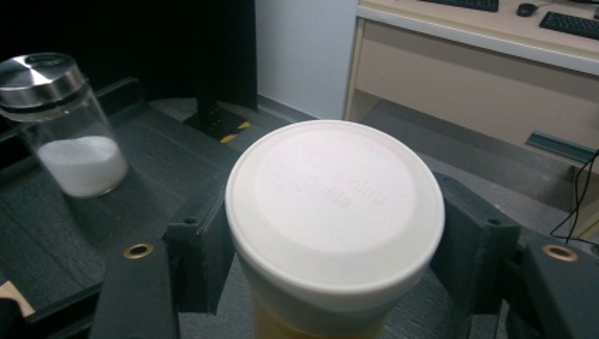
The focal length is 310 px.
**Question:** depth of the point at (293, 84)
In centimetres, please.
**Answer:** approx. 181.8cm

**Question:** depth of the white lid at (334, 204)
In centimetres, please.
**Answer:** approx. 8.4cm

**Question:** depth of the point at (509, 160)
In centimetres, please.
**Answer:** approx. 150.1cm

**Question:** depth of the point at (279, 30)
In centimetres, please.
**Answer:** approx. 162.6cm

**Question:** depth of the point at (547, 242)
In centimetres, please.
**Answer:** approx. 6.9cm

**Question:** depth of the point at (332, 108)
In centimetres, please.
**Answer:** approx. 178.9cm

